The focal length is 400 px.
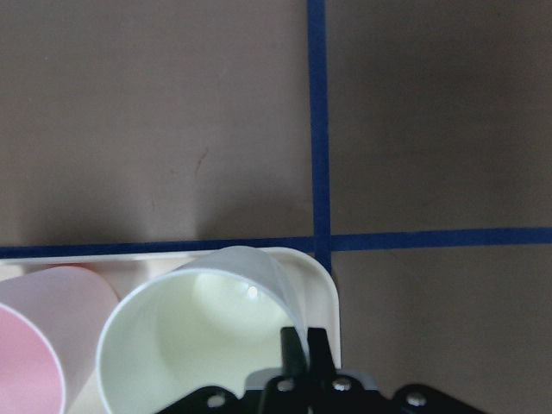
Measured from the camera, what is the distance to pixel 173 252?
0.242 metres

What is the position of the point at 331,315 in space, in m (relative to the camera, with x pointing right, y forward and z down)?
(0.032, 0.240, 0.064)

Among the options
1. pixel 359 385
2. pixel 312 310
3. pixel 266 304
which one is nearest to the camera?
pixel 359 385

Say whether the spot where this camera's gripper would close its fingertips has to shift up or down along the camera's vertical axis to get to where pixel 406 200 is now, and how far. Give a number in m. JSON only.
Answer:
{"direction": "up", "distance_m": 0.062}

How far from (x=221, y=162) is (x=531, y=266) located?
0.637ft

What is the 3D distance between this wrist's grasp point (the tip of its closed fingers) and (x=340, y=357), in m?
0.098

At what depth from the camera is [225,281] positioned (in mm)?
216

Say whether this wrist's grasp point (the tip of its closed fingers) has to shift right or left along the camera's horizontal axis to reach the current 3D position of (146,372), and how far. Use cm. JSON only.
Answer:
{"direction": "left", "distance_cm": 7.0}

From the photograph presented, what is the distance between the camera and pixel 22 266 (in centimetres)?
24.0

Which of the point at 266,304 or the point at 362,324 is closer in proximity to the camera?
the point at 266,304

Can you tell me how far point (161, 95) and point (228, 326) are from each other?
0.135 meters

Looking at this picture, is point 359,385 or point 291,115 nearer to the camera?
point 359,385

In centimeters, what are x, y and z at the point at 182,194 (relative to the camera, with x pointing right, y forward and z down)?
(-5.7, 23.6, -0.8)

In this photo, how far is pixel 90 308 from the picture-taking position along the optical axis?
207mm

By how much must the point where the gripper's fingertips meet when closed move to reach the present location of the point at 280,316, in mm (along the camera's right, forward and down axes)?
(-11, 57, 1)

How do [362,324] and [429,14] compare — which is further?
[362,324]

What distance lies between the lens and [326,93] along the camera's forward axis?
226mm

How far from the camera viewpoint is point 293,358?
0.434 ft

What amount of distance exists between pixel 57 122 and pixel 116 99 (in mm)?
37

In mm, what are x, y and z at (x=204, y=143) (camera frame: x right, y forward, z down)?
(-42, 232, -38)

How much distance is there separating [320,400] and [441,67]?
0.625 feet

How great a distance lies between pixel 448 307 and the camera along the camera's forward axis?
0.242 metres

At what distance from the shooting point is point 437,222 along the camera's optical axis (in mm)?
235

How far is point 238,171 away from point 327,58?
0.081 metres

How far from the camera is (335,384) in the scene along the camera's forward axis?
114 mm

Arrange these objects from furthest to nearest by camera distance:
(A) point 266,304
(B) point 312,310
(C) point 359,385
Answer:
(B) point 312,310, (A) point 266,304, (C) point 359,385

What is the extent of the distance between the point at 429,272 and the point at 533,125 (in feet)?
0.335
